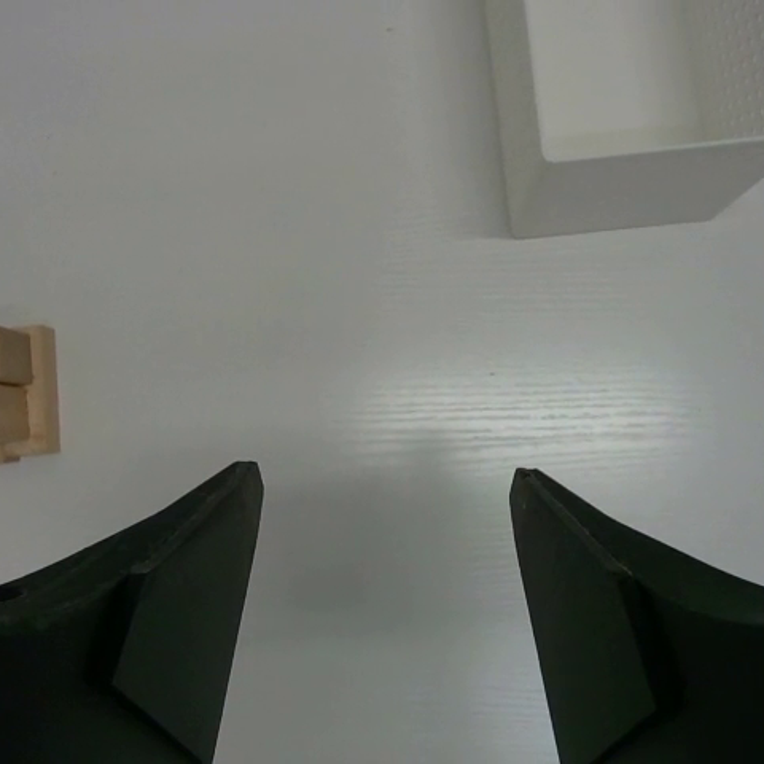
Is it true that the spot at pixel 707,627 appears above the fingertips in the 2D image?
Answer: No.
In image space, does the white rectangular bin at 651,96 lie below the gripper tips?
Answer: No.
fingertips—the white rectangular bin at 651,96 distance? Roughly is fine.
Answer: About 330 millimeters.
